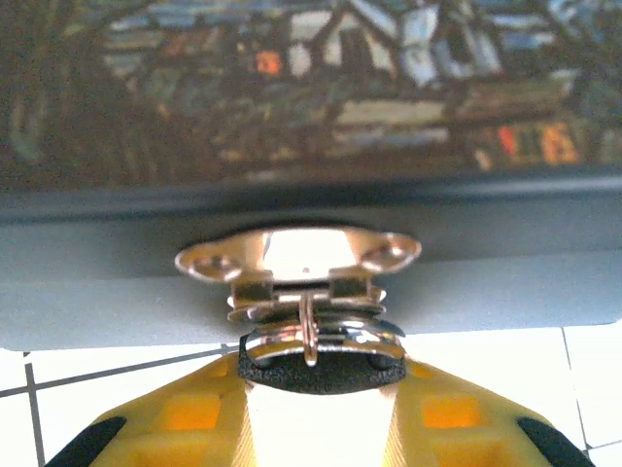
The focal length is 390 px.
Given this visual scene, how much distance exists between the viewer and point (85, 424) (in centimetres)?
20.0

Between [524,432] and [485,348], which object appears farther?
[485,348]

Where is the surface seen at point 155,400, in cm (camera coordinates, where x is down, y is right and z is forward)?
(3.0, -2.8, 6.9)

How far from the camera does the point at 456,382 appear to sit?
3.00 inches

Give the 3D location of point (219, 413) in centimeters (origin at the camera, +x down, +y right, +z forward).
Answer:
(3.1, -1.6, 6.8)

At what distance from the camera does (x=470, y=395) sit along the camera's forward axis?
2.80 inches

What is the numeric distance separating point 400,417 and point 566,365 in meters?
0.225

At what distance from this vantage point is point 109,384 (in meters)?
0.203

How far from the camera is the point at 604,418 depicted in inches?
9.16

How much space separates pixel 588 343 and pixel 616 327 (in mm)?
22

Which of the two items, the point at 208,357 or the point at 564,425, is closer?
the point at 208,357

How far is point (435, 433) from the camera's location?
0.060m

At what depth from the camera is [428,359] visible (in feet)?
0.731

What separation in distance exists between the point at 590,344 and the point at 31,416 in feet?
1.053

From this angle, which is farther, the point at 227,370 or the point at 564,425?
the point at 564,425

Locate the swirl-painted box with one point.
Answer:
(311, 88)

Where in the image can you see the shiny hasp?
(296, 255)

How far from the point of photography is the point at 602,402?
0.765 feet
